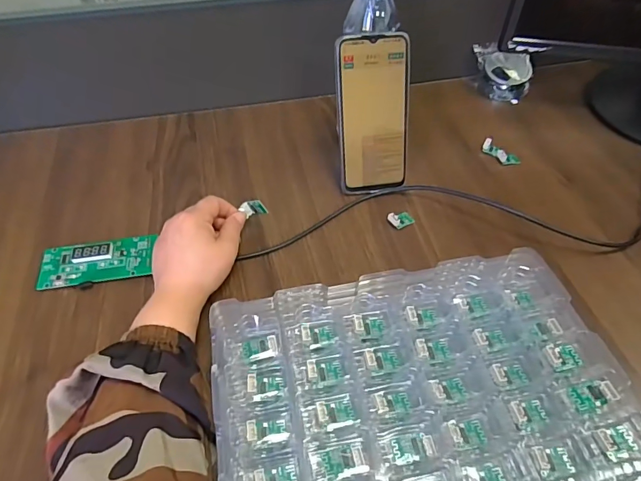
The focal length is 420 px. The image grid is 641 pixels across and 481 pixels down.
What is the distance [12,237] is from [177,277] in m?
0.221

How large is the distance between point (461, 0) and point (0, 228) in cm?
62.8

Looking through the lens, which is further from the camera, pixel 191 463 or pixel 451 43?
pixel 451 43

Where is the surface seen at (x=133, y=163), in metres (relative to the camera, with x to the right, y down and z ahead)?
(-0.227, -0.094, 0.507)

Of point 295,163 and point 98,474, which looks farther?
point 295,163

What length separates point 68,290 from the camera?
393 millimetres

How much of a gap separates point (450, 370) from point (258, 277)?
0.195 m

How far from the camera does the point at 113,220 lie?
1.485 feet

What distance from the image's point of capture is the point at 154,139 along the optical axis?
1.757ft

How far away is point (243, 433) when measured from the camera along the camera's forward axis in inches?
10.81

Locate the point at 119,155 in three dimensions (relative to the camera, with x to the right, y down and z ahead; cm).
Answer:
(-24.7, -10.5, 51.4)

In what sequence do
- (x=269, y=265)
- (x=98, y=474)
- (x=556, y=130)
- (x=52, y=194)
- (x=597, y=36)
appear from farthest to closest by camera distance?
(x=597, y=36)
(x=556, y=130)
(x=52, y=194)
(x=269, y=265)
(x=98, y=474)

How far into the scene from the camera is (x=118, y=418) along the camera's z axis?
26.6 centimetres

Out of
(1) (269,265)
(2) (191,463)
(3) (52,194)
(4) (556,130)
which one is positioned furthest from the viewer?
(4) (556,130)

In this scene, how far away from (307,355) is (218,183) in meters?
0.260

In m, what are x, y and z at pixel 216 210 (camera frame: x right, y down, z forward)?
(-0.099, -0.029, 0.400)

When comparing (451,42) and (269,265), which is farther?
(451,42)

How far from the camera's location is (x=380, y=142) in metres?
0.457

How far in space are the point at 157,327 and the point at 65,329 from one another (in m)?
0.114

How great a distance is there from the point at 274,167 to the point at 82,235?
0.732ft

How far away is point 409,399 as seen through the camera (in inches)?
11.77

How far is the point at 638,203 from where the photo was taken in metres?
0.469

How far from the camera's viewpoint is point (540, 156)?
52.7 cm
